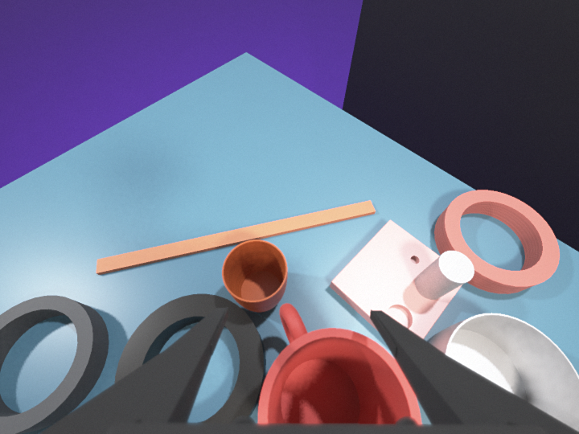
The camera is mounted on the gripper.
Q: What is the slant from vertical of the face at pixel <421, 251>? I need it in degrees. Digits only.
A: 90
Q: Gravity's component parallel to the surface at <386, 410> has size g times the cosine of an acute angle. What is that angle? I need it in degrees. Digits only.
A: 1
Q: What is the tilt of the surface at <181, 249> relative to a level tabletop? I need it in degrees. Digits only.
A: 1
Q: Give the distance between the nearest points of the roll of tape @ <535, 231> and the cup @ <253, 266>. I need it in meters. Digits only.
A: 0.161
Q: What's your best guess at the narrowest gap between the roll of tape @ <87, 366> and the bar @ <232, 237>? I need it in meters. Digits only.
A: 0.029
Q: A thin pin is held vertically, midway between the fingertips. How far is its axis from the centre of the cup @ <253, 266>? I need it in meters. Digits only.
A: 0.056
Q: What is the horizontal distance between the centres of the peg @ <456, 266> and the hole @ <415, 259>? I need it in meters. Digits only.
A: 0.026
